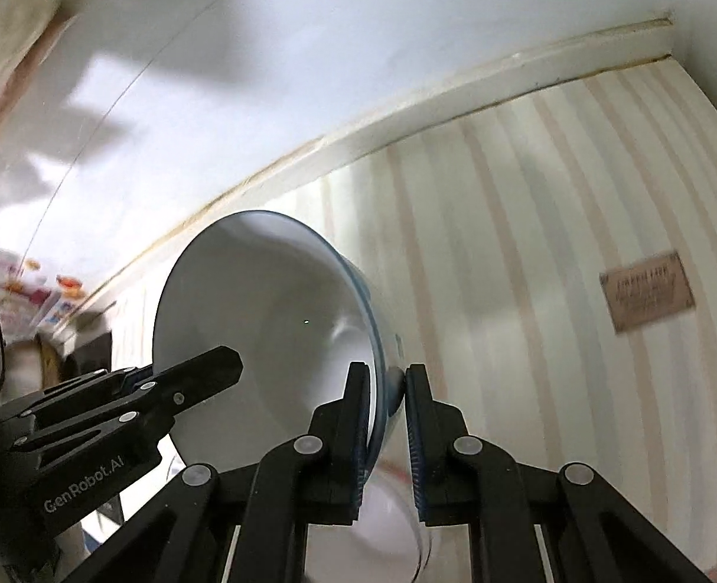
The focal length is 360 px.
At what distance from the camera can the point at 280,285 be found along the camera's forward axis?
0.569 ft

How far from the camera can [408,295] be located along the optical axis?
0.323 metres

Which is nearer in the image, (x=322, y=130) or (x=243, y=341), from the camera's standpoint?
(x=243, y=341)

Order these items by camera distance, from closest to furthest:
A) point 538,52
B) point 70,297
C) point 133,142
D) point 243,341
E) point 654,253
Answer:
point 243,341
point 654,253
point 538,52
point 133,142
point 70,297

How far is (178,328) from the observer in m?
0.157

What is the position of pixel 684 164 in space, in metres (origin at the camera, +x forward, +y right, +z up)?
(0.213, 0.283, 0.110)

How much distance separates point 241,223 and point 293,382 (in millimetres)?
82

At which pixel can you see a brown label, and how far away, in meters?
[648,289], 0.220 meters

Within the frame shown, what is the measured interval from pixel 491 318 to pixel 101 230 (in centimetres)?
52.5

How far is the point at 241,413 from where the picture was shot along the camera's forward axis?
0.547ft

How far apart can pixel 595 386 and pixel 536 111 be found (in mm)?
255

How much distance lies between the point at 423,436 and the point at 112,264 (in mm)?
649

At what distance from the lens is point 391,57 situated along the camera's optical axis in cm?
27.4

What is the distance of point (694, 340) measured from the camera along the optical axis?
0.191 m

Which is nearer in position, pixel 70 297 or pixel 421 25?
pixel 421 25

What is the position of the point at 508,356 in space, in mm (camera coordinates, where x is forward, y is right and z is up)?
(268, 116, -52)

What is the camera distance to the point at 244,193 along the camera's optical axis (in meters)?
0.419

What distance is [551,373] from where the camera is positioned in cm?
24.8
